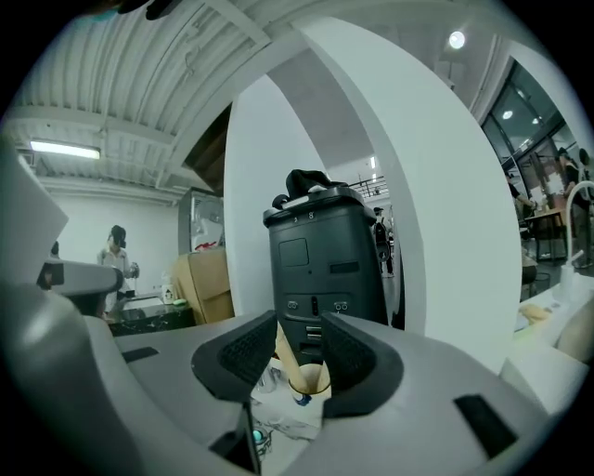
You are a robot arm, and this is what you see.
Q1. Identify whichever of point x=267, y=306 and the tall black machine @ x=325, y=256 lies farther from the camera.
A1. point x=267, y=306

Q2. the depth at point x=321, y=199 in centimeters? Number only.
A2. 54.4

Q3. Find the distance between point x=290, y=165 and the camera. In centimeters, please. Number only.
A3. 151.4

Q4. Checking: how far is point x=421, y=189 from my camera right now in centimeters? Number only.
A4. 16.6

Q5. What depth does the camera see point x=194, y=214 at in centimeters? Number only.
A5. 130.8

